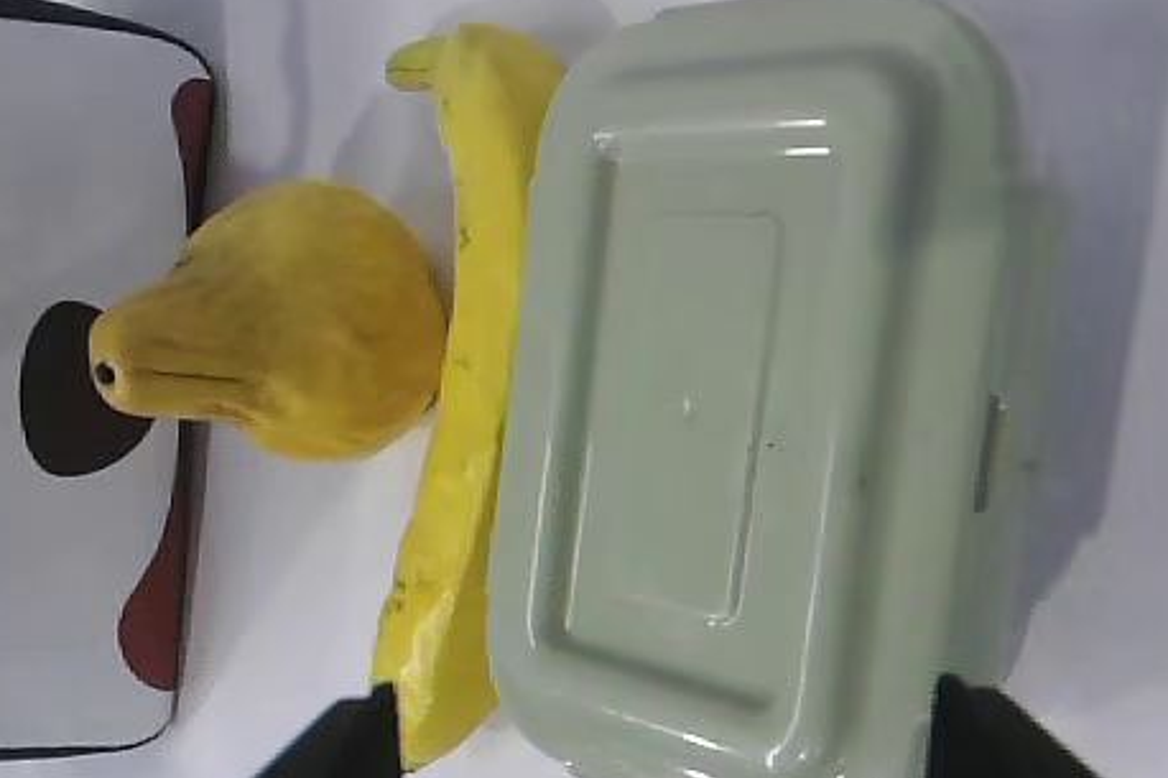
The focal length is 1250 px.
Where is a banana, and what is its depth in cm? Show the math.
Location: (462, 424)
Edges: (458, 747), (476, 23)
Size in the image = sqrt((476 - 458)**2 + (747 - 23)**2) = 724 px
Real size ~ 18.4 cm
Depth = focal length * real size / size in the image = 1250 * 18.4 / 724 = 31.8 cm
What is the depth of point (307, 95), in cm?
40.3
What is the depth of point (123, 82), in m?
0.41
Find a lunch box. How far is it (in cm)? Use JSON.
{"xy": [753, 399], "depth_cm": 21.4}
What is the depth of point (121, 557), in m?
0.41
